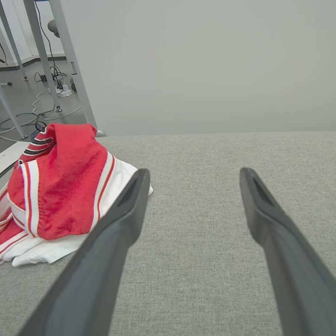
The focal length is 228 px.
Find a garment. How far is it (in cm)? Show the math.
Position in the image: (59, 191)
Edge pixels: (1, 263), (96, 141)
Apparent span = √((96 − 1)² + (263 − 141)²) = 155 px
True span ≈ 17.1 cm
Depth = focal length × true span ÷ apparent span = 228 × 17.1 ÷ 155 = 25.2 cm
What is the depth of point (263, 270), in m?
0.218
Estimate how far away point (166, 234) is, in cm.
25.7
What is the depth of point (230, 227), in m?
0.259
